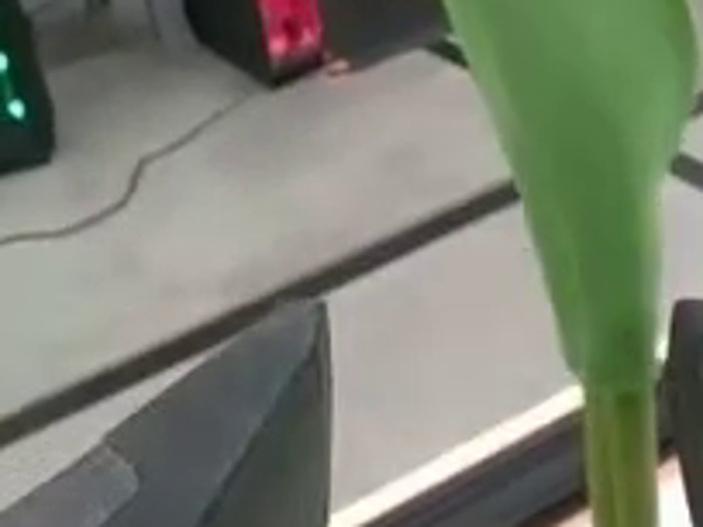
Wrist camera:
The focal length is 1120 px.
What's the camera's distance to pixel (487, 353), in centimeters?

175.7 cm

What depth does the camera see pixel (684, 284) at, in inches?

71.3 in

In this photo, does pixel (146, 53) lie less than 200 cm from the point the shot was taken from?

no

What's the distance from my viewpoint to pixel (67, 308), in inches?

81.7 in

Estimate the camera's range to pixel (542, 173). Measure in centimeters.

10.5 cm

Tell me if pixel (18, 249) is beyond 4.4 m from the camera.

no

